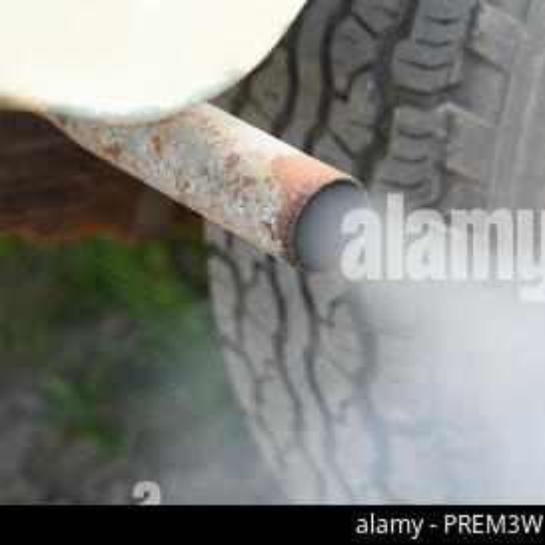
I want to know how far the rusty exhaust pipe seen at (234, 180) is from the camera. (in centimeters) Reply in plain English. The rusty exhaust pipe seen at (234, 180) has a depth from the camera of 87.1cm.
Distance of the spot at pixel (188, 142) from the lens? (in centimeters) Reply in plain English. The spot at pixel (188, 142) sits 89.5cm from the camera.
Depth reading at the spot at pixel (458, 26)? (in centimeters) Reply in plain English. The spot at pixel (458, 26) has a depth from the camera of 107.1cm.
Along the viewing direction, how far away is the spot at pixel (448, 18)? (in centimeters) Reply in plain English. From the viewpoint of this photo, the spot at pixel (448, 18) is 107.1cm away.
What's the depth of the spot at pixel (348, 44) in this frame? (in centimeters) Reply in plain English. The z-distance from the camera to the spot at pixel (348, 44) is 110.2cm.
